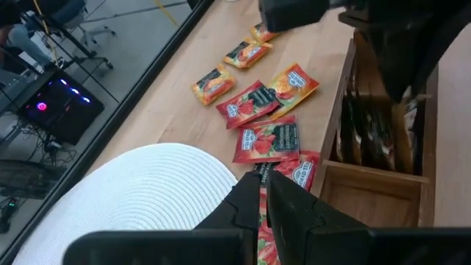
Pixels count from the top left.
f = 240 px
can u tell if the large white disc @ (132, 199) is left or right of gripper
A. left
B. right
A.
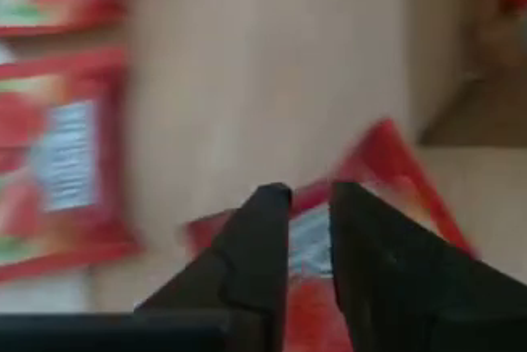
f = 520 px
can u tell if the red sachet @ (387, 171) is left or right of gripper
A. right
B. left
A.
